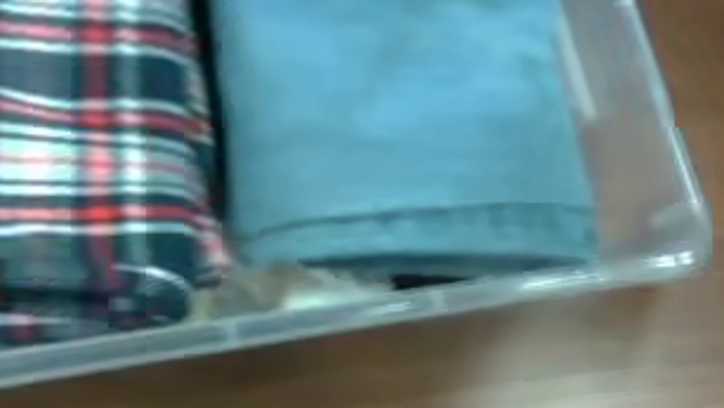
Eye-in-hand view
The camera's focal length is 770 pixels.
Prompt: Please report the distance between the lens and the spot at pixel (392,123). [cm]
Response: 32 cm.

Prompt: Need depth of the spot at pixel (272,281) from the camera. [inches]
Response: 15 in.

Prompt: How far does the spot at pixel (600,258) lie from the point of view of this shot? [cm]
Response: 38 cm.

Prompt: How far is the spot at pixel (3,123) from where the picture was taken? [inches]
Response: 10 in.

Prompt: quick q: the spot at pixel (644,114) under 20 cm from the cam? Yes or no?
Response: No.

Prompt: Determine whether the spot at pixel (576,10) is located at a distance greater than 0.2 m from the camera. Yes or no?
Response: Yes.

